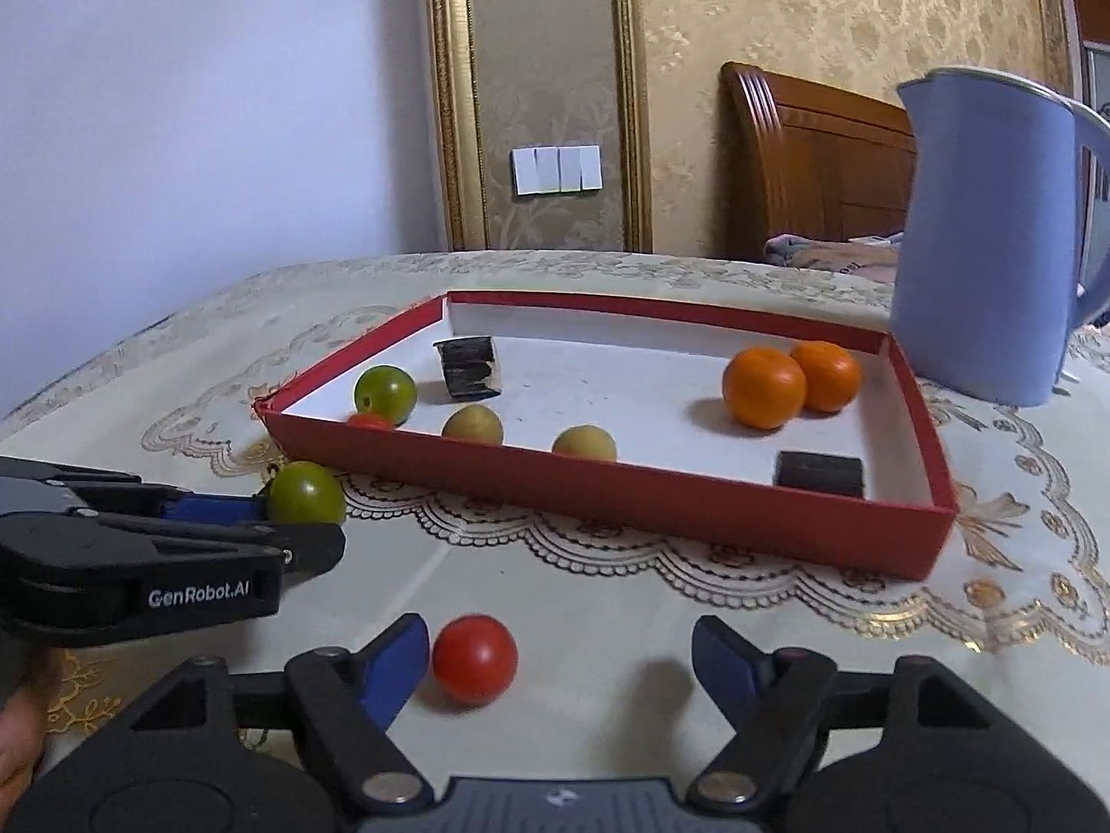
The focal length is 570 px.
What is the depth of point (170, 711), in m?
0.069
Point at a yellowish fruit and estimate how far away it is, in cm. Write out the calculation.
Pixel: (585, 440)
Edge pixels: (558, 437), (615, 445)
Size in pixels = √((615 − 558)² + (445 − 437)²) = 58 px
True size ≈ 2.5 cm
Distance from the camera = focal length × true size / size in pixels = 570 × 2.5 / 58 = 24.6 cm
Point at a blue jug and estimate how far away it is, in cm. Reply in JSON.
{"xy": [985, 312], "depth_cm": 29.3}
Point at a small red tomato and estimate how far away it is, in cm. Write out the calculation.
Pixel: (475, 650)
Edge pixels: (444, 627), (505, 689)
Size in pixels = √((505 − 444)² + (689 − 627)²) = 87 px
True size ≈ 2.5 cm
Distance from the camera = focal length × true size / size in pixels = 570 × 2.5 / 87 = 16.4 cm
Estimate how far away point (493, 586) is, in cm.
20.6
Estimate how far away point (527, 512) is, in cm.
24.0
